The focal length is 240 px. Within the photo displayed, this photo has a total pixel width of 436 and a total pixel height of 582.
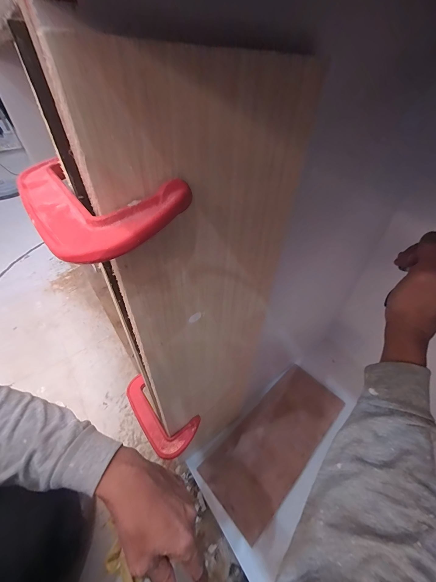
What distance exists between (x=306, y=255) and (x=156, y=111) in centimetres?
41.5

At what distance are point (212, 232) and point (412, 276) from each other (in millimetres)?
221

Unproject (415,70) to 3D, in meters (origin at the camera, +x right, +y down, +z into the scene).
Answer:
(0.277, -0.308, 0.334)

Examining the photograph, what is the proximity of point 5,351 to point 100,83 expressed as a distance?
1.129m

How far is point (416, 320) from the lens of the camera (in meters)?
0.257

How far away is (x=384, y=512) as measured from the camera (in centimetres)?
19.5

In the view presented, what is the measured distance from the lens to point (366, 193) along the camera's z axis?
43.8 cm

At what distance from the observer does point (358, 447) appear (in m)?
0.231

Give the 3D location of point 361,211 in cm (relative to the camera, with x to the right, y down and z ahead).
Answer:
(27.2, -15.2, 45.2)

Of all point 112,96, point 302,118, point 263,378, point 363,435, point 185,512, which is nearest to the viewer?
point 112,96

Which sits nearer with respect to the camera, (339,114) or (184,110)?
(184,110)

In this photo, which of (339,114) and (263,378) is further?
(263,378)

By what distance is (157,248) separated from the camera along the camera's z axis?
0.594ft

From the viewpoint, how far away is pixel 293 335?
24.87 inches

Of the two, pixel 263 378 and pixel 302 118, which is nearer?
pixel 302 118

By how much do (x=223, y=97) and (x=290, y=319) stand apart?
0.483 m

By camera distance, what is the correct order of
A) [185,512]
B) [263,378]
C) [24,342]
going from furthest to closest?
[24,342] → [263,378] → [185,512]

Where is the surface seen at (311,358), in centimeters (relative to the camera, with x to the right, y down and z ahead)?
(33.0, 23.6, 83.7)

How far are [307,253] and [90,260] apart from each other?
1.446ft

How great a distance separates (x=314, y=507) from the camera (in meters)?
0.218

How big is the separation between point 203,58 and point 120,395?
34.27 inches

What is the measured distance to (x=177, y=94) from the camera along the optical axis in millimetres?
133

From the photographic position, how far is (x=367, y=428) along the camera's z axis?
232mm
